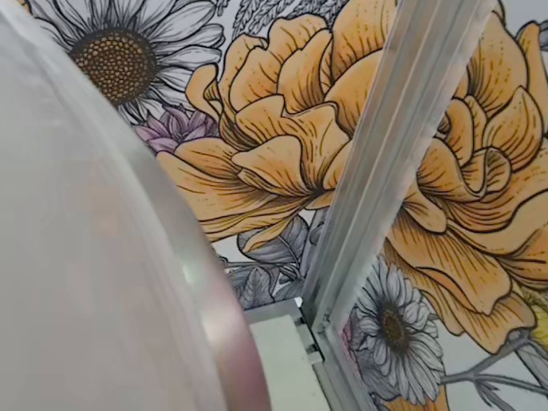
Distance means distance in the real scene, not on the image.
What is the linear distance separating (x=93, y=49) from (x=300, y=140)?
0.185 m

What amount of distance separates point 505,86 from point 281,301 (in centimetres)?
32.1

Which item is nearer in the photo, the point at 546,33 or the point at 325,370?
the point at 546,33

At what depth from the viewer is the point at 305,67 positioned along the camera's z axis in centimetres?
37.3

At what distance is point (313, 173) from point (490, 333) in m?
0.170

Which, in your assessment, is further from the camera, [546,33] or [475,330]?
[475,330]

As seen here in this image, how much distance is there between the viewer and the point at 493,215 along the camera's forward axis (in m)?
0.379

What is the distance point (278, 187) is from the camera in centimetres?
45.8

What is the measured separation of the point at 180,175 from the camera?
400 millimetres

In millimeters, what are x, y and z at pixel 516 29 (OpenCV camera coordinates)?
(139, -98, 330)

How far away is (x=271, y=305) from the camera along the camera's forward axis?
581 mm

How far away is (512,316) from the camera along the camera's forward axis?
1.261ft

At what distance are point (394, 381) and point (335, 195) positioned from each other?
175mm

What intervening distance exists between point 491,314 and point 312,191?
0.536 feet

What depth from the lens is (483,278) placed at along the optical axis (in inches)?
15.73

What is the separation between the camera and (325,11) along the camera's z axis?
0.345 m

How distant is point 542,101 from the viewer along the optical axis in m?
0.327

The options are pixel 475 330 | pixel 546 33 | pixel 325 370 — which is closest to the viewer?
pixel 546 33

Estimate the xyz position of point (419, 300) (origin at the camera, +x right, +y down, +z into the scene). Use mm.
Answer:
(116, 72, 475)

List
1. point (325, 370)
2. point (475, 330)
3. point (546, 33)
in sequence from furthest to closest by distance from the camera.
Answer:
1. point (325, 370)
2. point (475, 330)
3. point (546, 33)

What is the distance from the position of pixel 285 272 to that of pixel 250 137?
0.666 ft

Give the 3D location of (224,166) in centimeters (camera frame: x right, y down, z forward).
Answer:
(-4.1, -2.9, 41.3)
